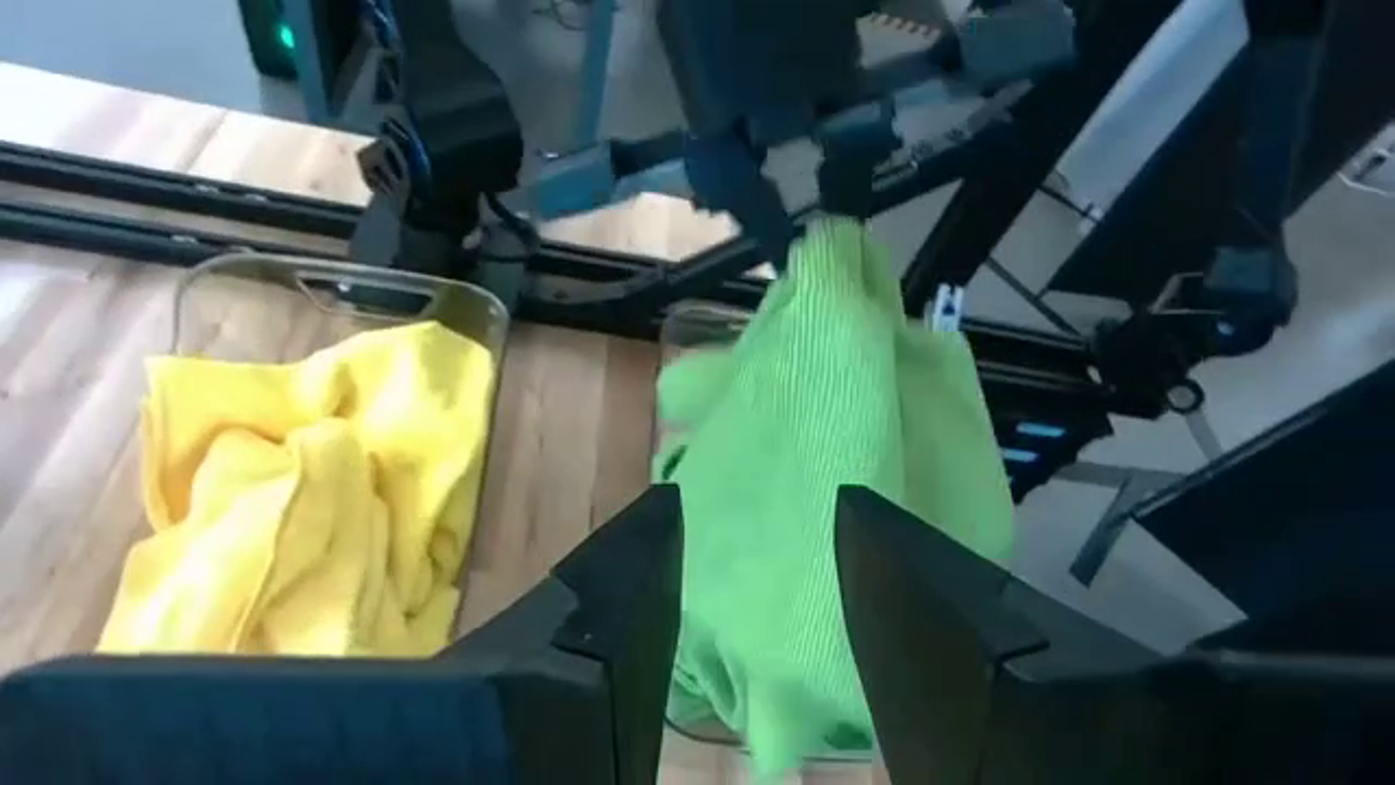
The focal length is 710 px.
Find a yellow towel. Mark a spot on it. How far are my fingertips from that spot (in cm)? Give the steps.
Where the fingertips would meet: pixel (767, 522), depth ≈ 11.0 cm
Yellow towel: pixel (312, 467), depth ≈ 31.5 cm
Forward = object depth - fingertip depth = 31.5 - 11.0 = 20.5 cm
Right of the fingertips ≈ -18.5 cm
Down from the fingertips ≈ 1.2 cm
Total distance = √(forward² + right² + down²) = √(20.5² + (-18.5)² + 1.2²) = 27.6 cm
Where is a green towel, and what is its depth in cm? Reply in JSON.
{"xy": [835, 404], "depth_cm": 21.8}
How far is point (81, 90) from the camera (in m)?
0.565
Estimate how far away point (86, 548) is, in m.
0.378
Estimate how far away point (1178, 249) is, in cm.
210.5
